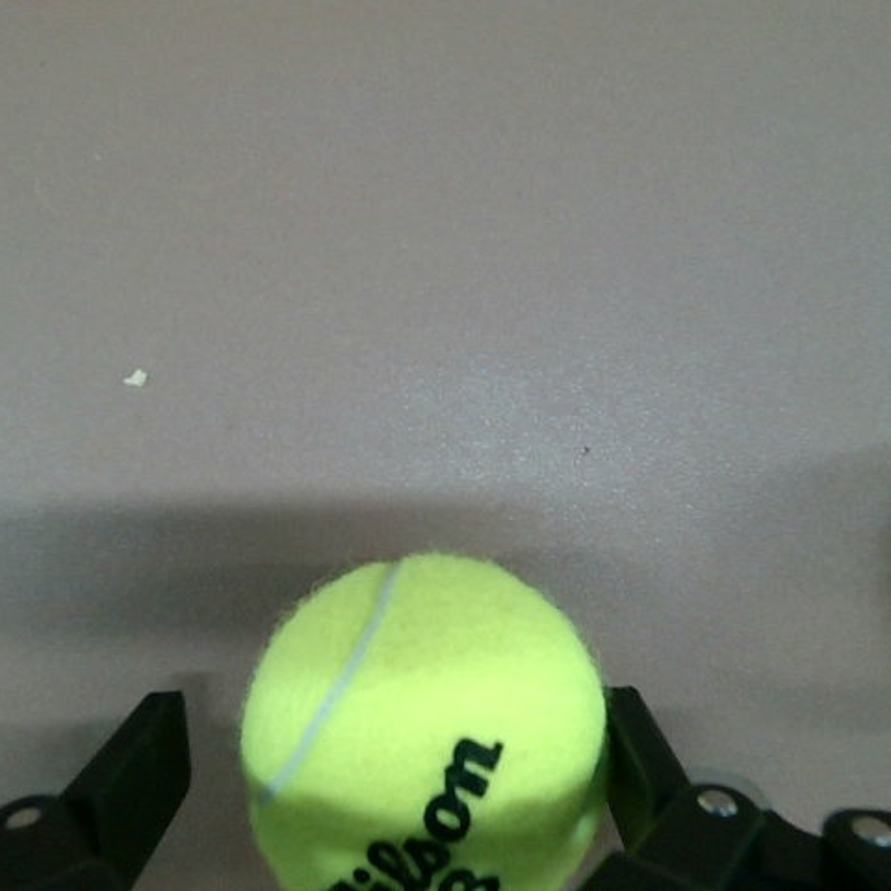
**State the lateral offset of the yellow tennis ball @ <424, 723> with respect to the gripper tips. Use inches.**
Right by 0.3 in.

